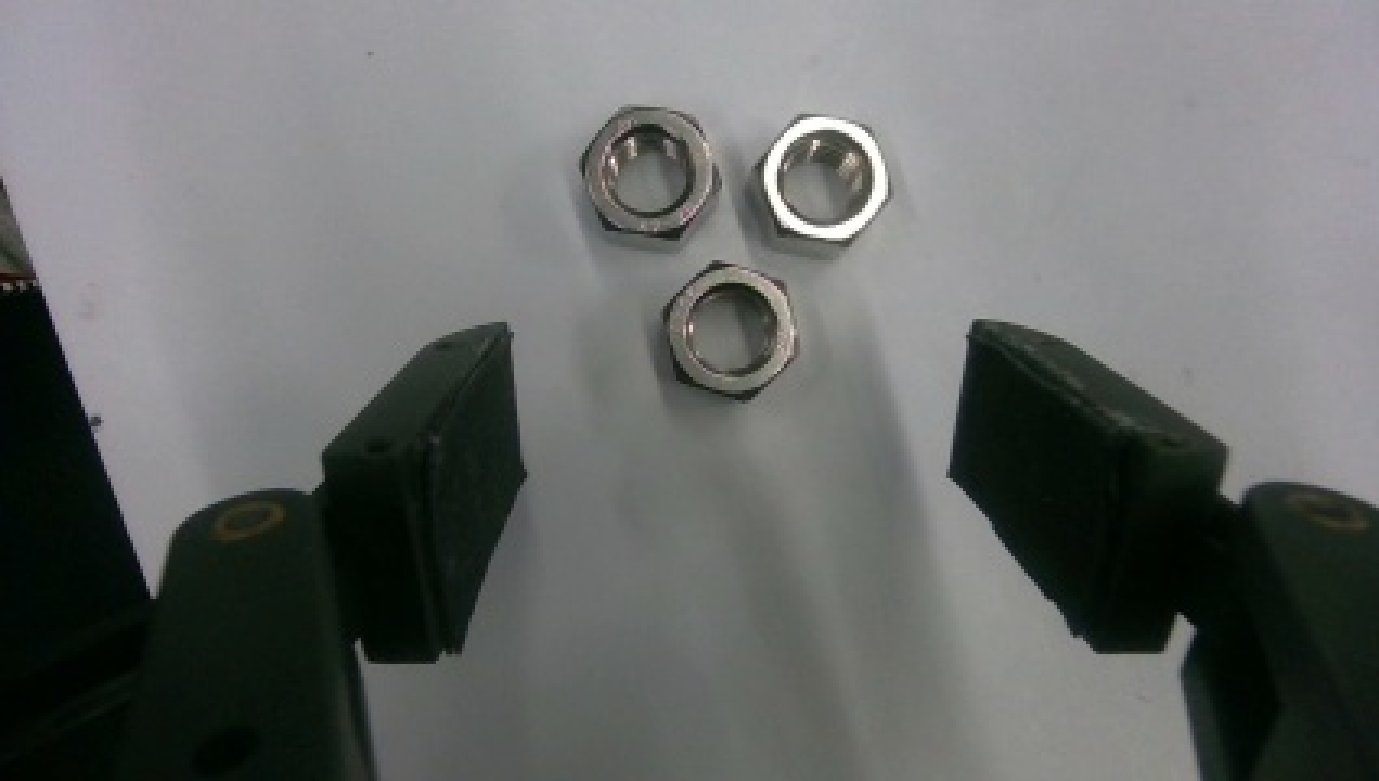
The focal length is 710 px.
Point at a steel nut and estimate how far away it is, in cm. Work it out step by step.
Pixel: (830, 141)
Endpoints: (769, 234), (870, 133)
Size in pixels = sqrt((870 - 769)^2 + (234 - 133)^2) = 143 px
True size ≈ 2.3 cm
Distance from the camera = focal length * true size / size in pixels = 710 * 2.3 / 143 = 11.4 cm
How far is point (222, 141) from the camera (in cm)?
12.5
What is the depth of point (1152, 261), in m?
0.12
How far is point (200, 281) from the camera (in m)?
0.12
